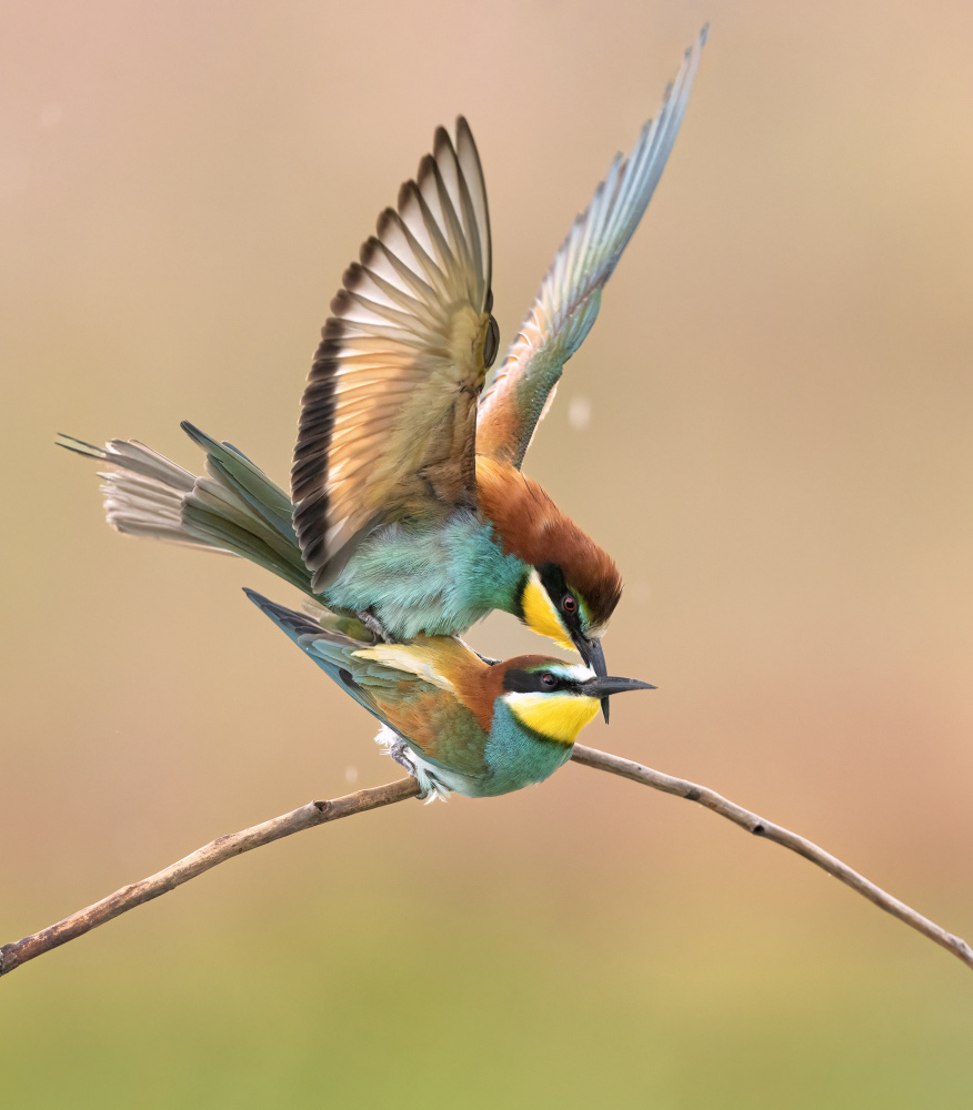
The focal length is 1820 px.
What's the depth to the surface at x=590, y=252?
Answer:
865 millimetres
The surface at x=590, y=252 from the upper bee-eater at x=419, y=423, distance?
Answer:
225 millimetres
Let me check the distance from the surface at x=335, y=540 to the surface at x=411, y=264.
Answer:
116 millimetres
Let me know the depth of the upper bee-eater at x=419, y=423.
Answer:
675 millimetres
